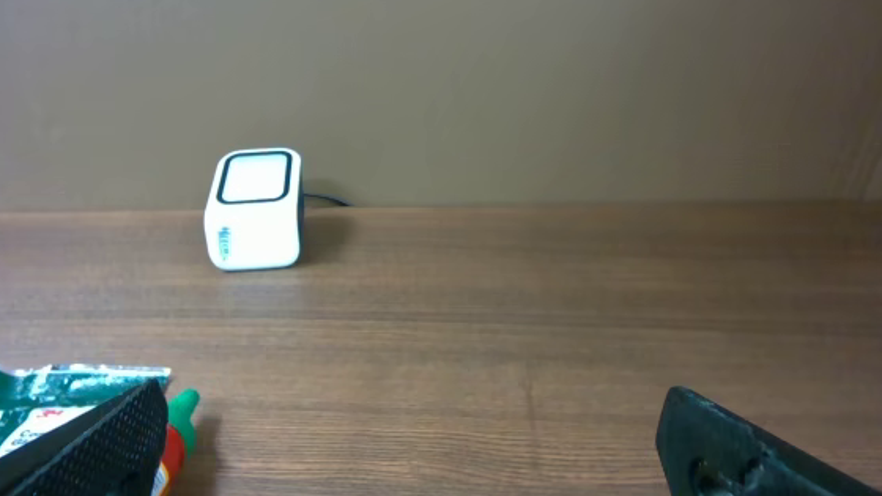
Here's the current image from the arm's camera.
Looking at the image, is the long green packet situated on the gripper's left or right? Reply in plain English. For alignment with the long green packet, the direction of travel is left.
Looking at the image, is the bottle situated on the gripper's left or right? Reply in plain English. For alignment with the bottle, the direction of travel is left.
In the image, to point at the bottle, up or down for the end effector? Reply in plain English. Judging by the wrist camera, the tool tip reaches alignment with the bottle by moving down.
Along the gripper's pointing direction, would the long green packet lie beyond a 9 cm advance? yes
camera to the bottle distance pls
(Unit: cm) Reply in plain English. The depth of the bottle is 29.6 cm.
